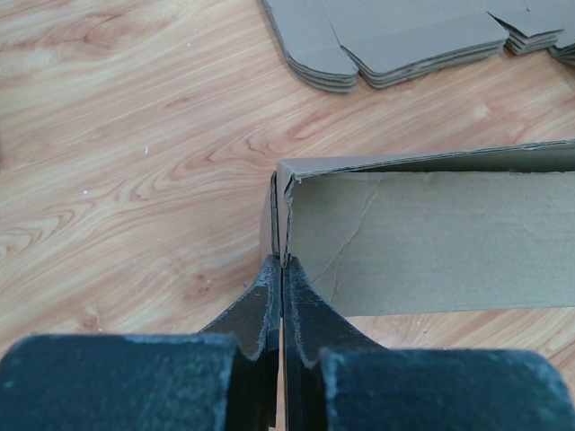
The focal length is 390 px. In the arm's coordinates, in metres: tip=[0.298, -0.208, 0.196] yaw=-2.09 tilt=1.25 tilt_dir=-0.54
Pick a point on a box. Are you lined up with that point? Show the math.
Box: at (513, 226)
Going straight down, the gripper lands at: (266, 317)
Error right in the picture ≈ 0.096 m
Error up in the picture ≈ 0.018 m
Picture right, in the arm's axes = (cos(yaw), sin(yaw)) = (cos(-2.09), sin(-2.09)) = (-0.496, -0.868)
Picture up, in the arm's axes = (-sin(yaw), cos(yaw)) = (0.868, -0.496)
Move = error right × picture right + error up × picture up = 0.096 × (-0.496, -0.868) + 0.018 × (0.868, -0.496) = (-0.032, -0.092) m
Target = tip + move = (0.298, -0.208) + (-0.032, -0.092) = (0.266, -0.300) m
Distance to move = √((-0.032)² + (-0.092)²) = 0.097 m
Lined up (within 0.02 m)? 0.097 ≥ 0.02, so no
